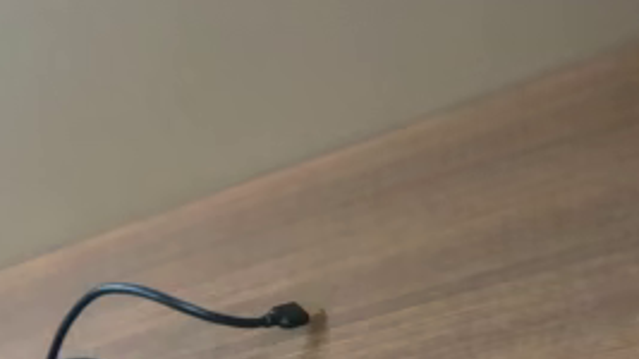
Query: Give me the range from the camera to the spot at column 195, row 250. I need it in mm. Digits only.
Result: 588
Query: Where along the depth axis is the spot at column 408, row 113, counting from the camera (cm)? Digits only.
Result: 62.7
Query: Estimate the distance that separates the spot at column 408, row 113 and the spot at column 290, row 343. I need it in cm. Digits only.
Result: 25.3
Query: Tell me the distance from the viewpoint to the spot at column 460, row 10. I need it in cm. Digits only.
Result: 58.6
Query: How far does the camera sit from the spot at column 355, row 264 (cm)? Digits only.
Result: 48.3
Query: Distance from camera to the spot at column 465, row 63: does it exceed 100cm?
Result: No
